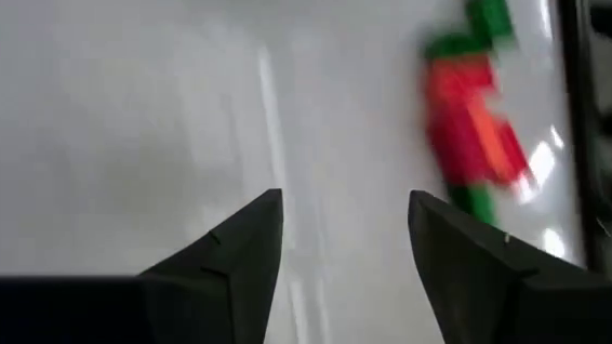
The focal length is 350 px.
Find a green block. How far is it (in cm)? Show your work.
Location: (455, 44)
Opposite edges: (425, 48), (482, 41)
Apparent size = sqrt((482 - 425)^2 + (48 - 41)^2) = 57 px
Real size: about 5.4 cm
Depth = focal length * real size / apparent size = 350 * 5.4 / 57 = 33.2 cm
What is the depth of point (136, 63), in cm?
23.0
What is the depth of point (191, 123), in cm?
24.1
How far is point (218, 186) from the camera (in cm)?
24.6
